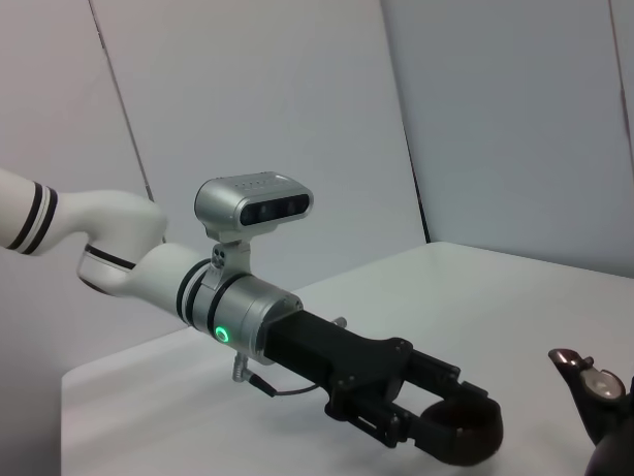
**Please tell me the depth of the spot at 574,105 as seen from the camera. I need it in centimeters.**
approximately 70.8 cm

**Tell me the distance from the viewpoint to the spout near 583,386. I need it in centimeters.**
approximately 33.6 cm

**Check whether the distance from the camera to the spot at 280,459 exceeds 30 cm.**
yes

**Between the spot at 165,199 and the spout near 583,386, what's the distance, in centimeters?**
approximately 64.8 cm

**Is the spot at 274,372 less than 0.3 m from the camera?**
no

